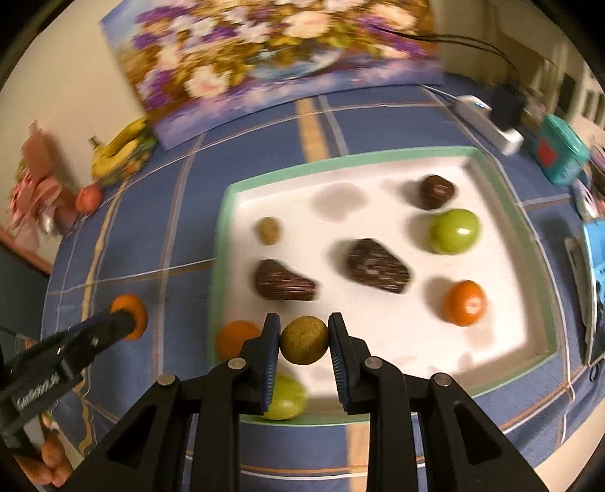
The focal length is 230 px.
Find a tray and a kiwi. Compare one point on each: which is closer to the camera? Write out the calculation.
Tray: at (227, 242), depth: about 22.2 cm
Kiwi: at (304, 340), depth: about 10.3 cm
Depths: 10.3 < 22.2
Answer: kiwi
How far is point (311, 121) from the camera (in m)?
0.297
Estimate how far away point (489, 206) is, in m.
0.184
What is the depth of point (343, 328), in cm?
10.2
